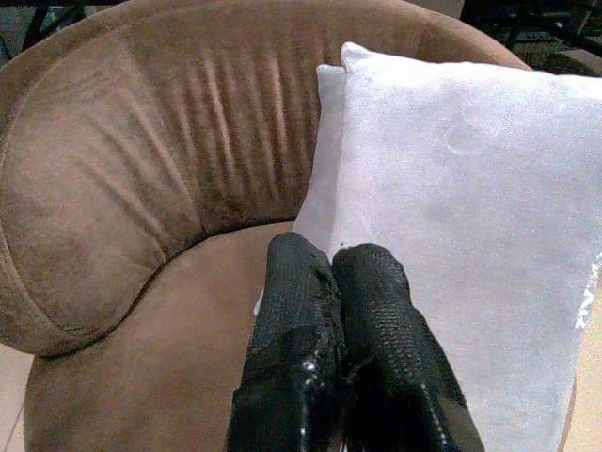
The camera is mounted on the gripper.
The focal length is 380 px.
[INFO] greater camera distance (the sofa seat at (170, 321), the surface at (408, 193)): The sofa seat at (170, 321).
